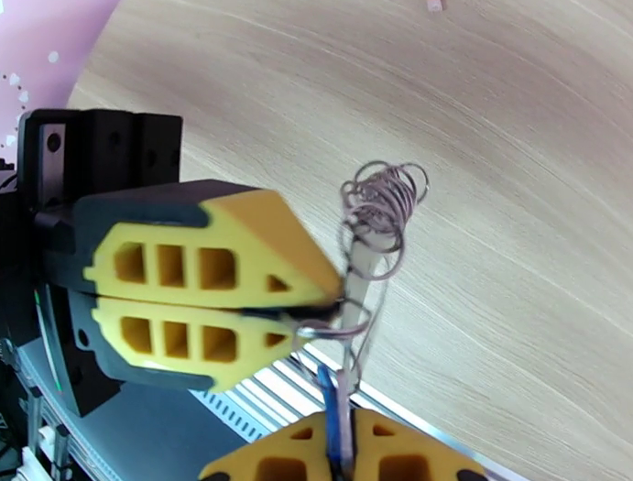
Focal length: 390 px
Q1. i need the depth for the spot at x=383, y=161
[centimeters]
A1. around 36.7cm

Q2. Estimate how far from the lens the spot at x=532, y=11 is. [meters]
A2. around 0.306m

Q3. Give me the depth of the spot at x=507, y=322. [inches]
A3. around 13.1in

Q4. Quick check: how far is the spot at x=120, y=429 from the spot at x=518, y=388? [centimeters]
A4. around 58.4cm

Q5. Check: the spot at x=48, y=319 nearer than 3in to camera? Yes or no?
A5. no

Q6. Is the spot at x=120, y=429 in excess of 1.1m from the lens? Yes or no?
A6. no

